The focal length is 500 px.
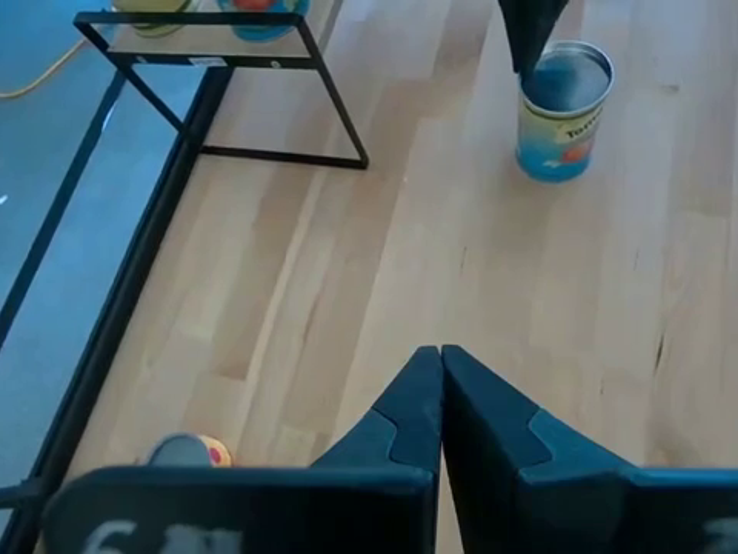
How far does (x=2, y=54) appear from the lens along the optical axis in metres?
2.273

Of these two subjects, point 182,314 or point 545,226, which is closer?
point 545,226

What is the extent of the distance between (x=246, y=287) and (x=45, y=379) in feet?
4.738

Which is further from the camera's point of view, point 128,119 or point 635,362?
point 128,119

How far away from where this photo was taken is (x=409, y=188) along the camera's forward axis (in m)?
0.480

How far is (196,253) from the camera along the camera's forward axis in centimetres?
51.9

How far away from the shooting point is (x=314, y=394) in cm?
43.2

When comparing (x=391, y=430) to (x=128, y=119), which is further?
(x=128, y=119)

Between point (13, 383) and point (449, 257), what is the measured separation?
1.711 m

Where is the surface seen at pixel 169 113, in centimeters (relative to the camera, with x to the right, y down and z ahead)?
(-20.2, -16.6, 51.3)

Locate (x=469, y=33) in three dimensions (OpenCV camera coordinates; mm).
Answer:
(108, -262, 531)

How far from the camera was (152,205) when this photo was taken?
1.755 feet

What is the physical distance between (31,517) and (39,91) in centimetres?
221.2

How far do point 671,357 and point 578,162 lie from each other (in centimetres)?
17.6

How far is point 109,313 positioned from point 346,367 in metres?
0.250

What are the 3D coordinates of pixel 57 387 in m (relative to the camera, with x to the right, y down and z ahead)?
(-0.958, 0.339, 1.555)

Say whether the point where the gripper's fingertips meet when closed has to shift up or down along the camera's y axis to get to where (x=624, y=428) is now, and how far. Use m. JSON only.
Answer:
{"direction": "down", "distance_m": 0.092}

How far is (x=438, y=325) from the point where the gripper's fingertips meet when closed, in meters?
0.320

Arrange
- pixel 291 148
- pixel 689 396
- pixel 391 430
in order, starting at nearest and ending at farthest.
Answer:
1. pixel 391 430
2. pixel 689 396
3. pixel 291 148

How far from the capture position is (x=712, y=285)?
0.378 metres

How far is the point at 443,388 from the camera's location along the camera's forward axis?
0.084 metres

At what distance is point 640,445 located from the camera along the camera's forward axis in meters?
0.353

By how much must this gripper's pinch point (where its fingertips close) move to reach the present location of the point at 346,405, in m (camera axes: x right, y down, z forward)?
(-0.033, 0.089, 0.313)

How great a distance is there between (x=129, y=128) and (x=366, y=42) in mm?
1624

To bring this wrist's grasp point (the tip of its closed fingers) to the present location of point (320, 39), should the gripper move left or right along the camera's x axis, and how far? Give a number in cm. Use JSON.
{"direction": "left", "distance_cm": 5.1}

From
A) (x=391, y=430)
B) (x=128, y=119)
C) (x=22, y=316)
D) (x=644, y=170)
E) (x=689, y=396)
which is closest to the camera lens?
(x=391, y=430)

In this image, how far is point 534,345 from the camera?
1.306ft
